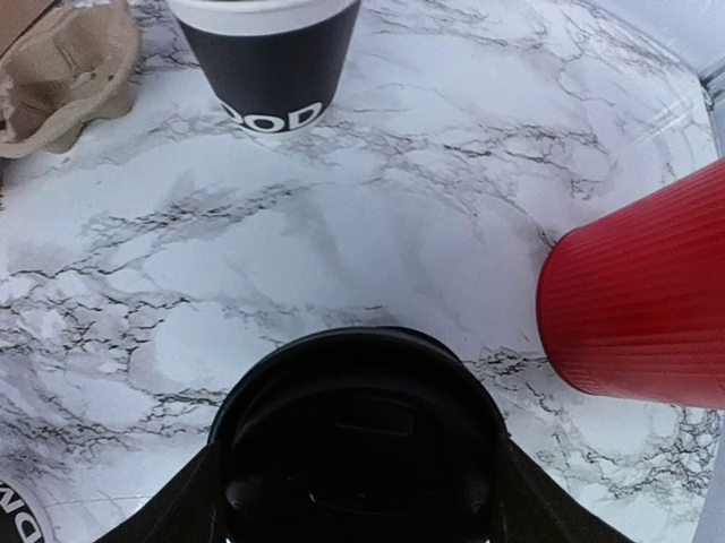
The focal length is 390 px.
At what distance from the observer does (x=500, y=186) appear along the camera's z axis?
213mm

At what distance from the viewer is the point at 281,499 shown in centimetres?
8.5

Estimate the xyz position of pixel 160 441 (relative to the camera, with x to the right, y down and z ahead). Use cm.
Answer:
(-9.7, 8.7, 16.7)

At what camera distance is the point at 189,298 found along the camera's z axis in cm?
18.3

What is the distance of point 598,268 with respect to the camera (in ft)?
0.52

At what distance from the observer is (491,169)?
215 mm

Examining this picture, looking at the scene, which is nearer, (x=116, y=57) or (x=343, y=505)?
(x=343, y=505)

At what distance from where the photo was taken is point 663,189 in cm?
13.7

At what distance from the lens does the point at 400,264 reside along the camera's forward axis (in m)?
0.20

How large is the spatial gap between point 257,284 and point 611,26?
0.39 meters

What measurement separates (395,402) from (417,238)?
0.13 meters

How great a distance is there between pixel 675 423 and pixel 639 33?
0.37 metres

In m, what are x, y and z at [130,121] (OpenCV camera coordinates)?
(-0.133, -0.088, 0.197)

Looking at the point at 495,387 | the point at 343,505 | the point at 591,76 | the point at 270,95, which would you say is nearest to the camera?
the point at 343,505

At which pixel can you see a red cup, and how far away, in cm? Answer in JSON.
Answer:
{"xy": [636, 306], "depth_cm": 13.0}

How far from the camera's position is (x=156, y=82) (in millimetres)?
203

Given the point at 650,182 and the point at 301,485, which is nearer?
the point at 301,485

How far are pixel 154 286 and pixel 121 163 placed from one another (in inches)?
3.02
